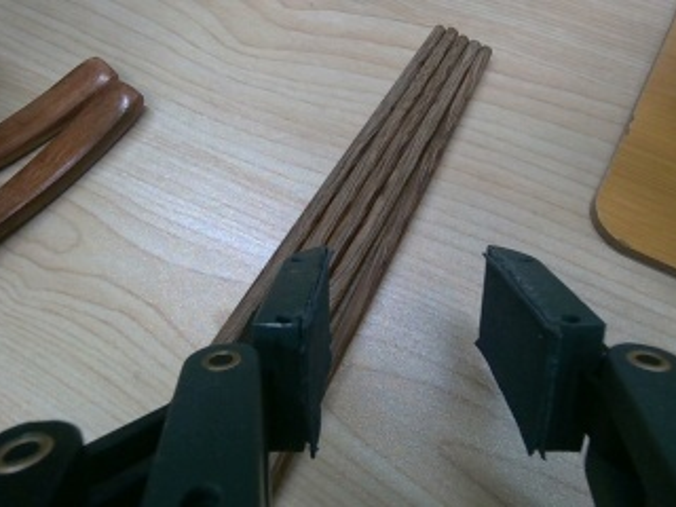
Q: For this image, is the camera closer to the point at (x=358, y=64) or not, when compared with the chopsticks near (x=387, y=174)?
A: no
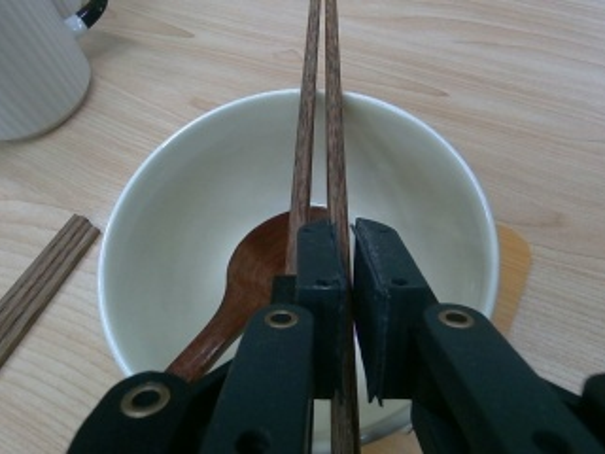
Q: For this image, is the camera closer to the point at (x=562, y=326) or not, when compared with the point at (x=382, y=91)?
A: yes
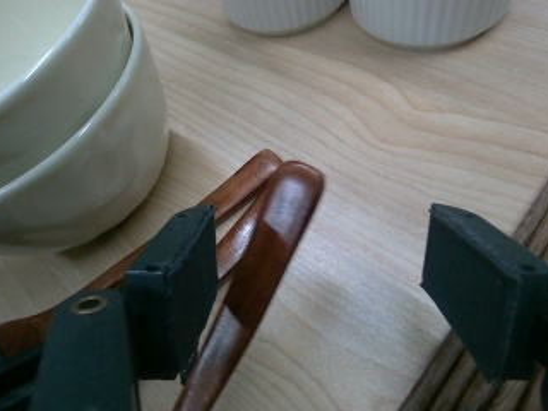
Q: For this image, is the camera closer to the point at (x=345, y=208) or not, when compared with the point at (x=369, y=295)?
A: no
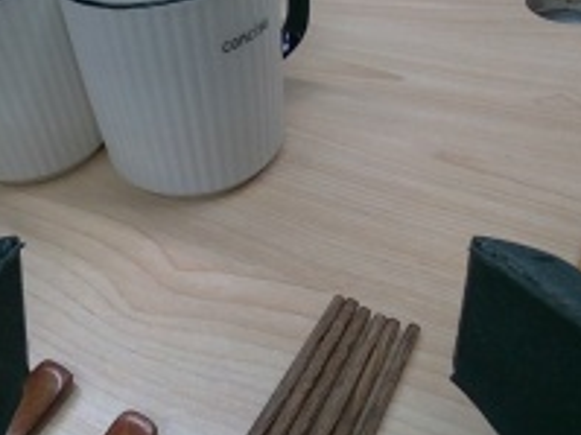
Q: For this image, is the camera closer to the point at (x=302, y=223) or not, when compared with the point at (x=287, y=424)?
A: no
